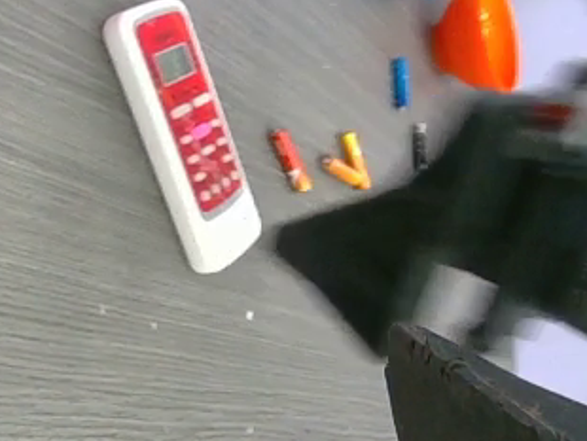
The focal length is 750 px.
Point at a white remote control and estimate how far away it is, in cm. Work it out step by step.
Position in the image: (154, 46)
Edges: (138, 6), (234, 259)
Size in pixels = sqrt((234 - 138)^2 + (259 - 6)^2) = 271 px
Real size: about 13.2 cm
Depth = focal length * real size / size in pixels = 750 * 13.2 / 271 = 36.5 cm
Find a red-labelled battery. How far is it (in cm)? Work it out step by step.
Position in the image: (284, 146)
Edges: (276, 129), (303, 191)
Size in pixels = sqrt((303 - 276)^2 + (191 - 129)^2) = 68 px
Real size: about 4.3 cm
Depth = focal length * real size / size in pixels = 750 * 4.3 / 68 = 47.4 cm
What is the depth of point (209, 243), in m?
0.368
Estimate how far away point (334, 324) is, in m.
0.488
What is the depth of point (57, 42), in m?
0.320
